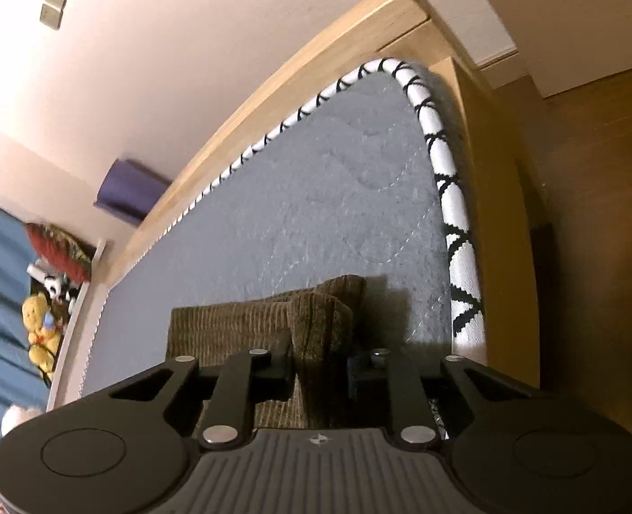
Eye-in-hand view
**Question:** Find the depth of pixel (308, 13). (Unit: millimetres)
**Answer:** Approximately 603 mm.

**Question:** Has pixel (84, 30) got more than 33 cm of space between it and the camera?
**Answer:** Yes

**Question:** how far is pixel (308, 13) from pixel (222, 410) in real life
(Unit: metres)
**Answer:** Best guess: 0.785 m.

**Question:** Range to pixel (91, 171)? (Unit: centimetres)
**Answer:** The depth is 122.9 cm.

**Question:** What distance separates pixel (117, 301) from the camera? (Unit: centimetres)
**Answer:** It's 99.0 cm away.

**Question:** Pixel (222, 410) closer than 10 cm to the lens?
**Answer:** Yes

